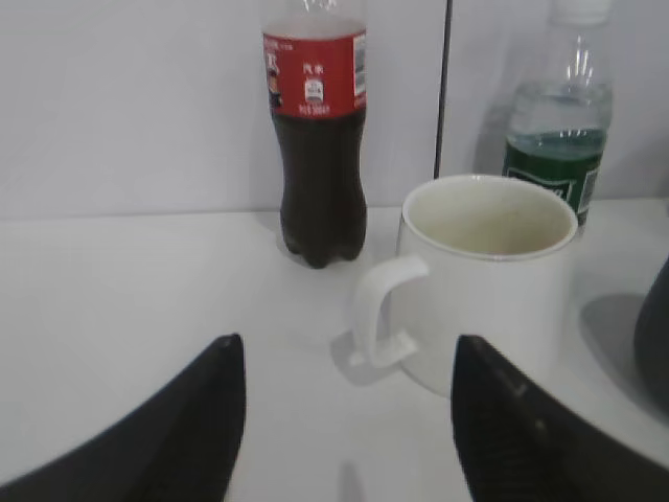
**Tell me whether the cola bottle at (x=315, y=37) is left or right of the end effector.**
left

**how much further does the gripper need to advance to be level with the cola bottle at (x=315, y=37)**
around 20 centimetres

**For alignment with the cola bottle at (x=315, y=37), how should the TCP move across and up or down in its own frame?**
left by 1 centimetre and up by 7 centimetres

